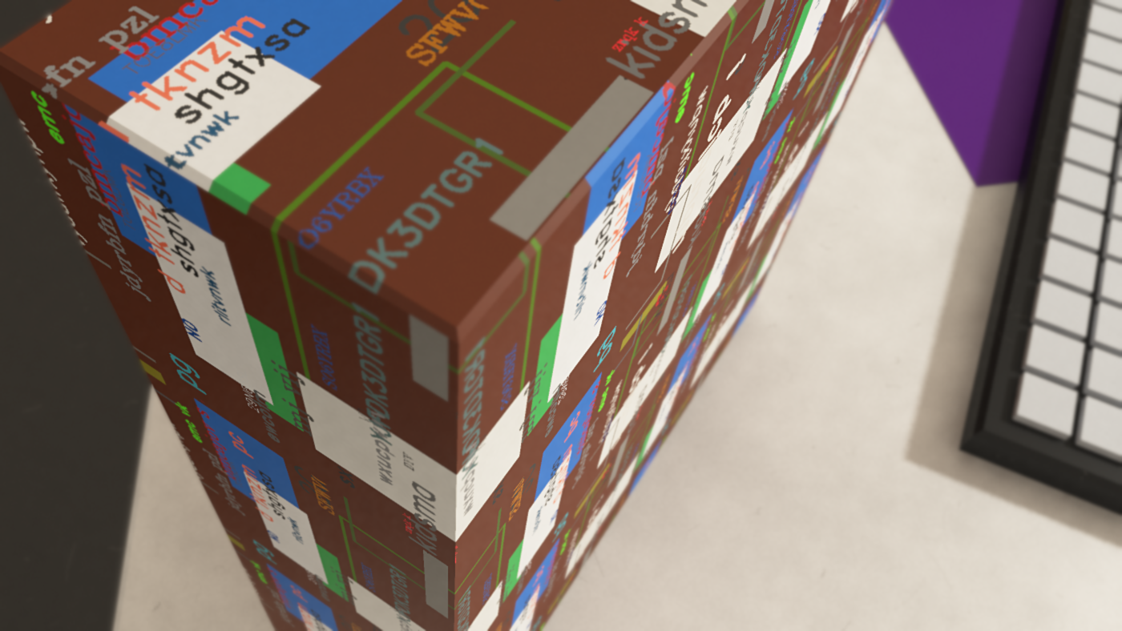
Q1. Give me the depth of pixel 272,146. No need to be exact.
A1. Around 89 millimetres.

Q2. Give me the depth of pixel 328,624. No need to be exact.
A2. Around 201 millimetres.

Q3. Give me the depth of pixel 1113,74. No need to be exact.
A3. Around 386 millimetres.

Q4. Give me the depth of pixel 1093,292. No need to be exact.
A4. Around 330 millimetres.

